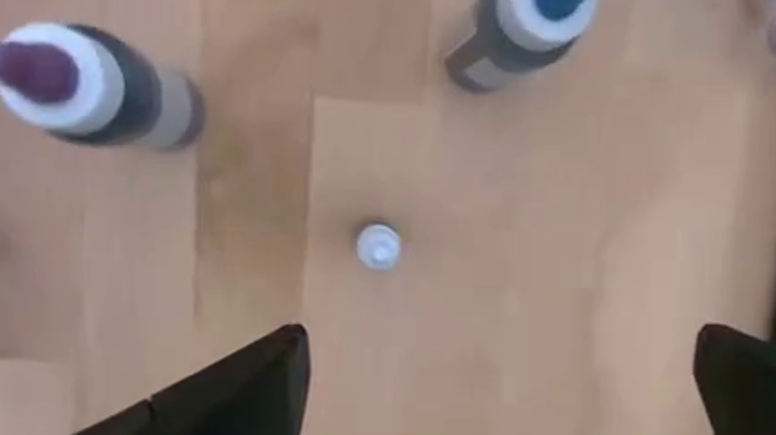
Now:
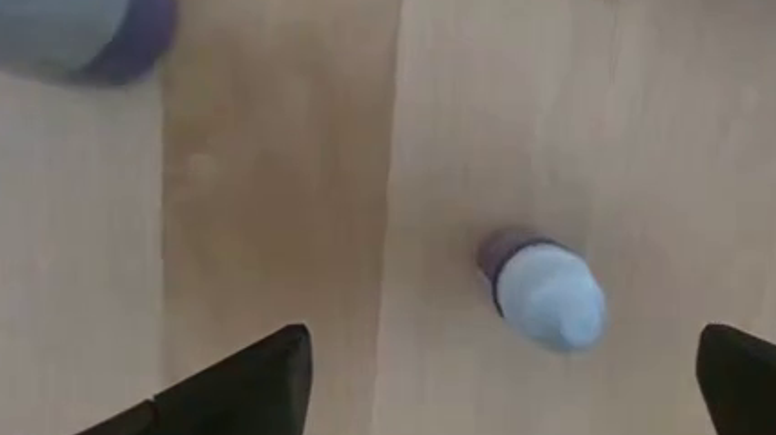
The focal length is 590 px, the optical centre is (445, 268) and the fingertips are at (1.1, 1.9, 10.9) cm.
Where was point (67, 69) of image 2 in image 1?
[162, 148]
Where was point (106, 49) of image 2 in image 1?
[180, 139]
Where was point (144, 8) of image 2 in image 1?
[193, 118]
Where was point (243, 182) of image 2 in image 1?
[236, 198]
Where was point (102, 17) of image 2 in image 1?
[178, 122]
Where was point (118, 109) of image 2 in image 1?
[175, 164]
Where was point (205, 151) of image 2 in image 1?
[217, 183]
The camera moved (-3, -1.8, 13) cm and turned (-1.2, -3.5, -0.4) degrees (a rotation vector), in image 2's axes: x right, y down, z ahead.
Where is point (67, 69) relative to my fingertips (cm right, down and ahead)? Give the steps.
In image 1: (162, 148)
Lens distortion: small
Corrected for the turn = (162, 148) rotated by (1.2, 3.5, 0.4) degrees = (205, 137)
Disparity in x = 205 - 67 = 138 px
Pixels from centre = 205 - 445 = -240 px
Depth = (focal length * move right - pixels from centre * move ahead) / disparity = (590 * (-3) - (-240) * 13) / 138 = (-1770 - (-3120)) / 138 = 1350 / 138 = 9.8 cm
Right of the camera = (x - centre x) * depth / focal length = (67 - 445) * 9.8 / 590 = -6.3 cm
Down from the camera = (y - centre y) * depth / focal length = (69 - 268) * 9.8 / 590 = -3.3 cm
From the fingertips = (right, down, depth) - fingertips = (-6.3, -3.3, 9.8) - (1.1, 1.9, 10.9) = (-7.4, -5.2, -1.1) cm
Between the fingers? no
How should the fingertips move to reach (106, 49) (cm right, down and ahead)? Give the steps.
In image 1: (180, 139)
Lens distortion: small
Corrected for the turn = (180, 139) rotated by (1.2, 3.5, 0.4) degrees = (222, 128)
Disparity in x = 222 - 106 = 116 px
Pixels from centre = 222 - 445 = -223 px
Depth = (focal length * move right - pixels from centre * move ahead) / disparity = (590 * (-3) - (-223) * 13) / 116 = (-1770 - (-2899)) / 116 = 1129 / 116 = 9.7 cm
Right of the camera = (x - centre x) * depth / focal length = (106 - 445) * 9.7 / 590 = -5.6 cm
Down from the camera = (y - centre y) * depth / focal length = (49 - 268) * 9.7 / 590 = -3.6 cm
From the fingertips = (right, down, depth) - fingertips = (-5.6, -3.6, 9.7) - (1.1, 1.9, 10.9) = (-6.7, -5.5, -1.2) cm
Between the fingers? no
